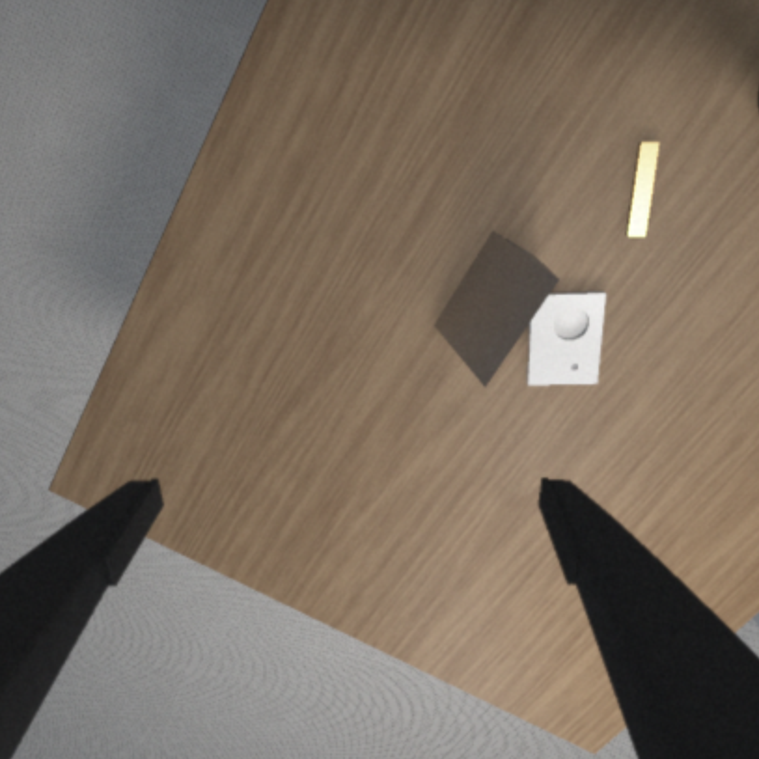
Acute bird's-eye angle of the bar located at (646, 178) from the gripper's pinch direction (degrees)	89
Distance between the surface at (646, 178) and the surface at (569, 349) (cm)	18
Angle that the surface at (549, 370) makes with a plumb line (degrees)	90
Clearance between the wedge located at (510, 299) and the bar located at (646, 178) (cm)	9
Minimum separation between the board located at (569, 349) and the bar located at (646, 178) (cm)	6
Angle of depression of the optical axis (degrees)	66
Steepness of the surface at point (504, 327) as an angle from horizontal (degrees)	63
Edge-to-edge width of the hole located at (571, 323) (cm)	4
